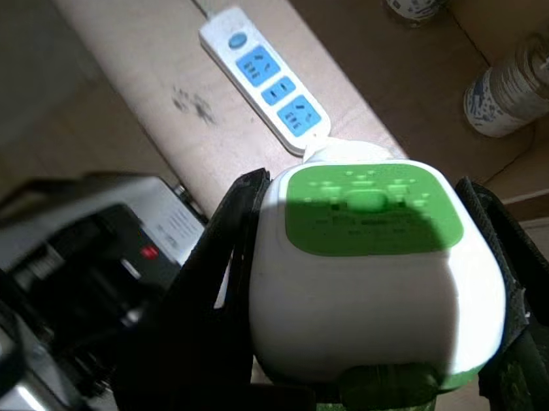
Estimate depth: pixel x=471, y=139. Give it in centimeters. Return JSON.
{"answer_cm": 46.8}
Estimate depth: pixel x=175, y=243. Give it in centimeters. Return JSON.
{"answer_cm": 100.9}
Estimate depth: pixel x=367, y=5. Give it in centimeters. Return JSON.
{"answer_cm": 49.7}
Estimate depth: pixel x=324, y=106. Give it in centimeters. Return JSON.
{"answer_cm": 47.6}
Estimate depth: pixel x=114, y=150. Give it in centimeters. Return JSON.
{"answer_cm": 117.6}
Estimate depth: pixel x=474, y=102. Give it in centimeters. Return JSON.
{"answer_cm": 43.5}
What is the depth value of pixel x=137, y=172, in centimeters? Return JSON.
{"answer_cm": 116.4}
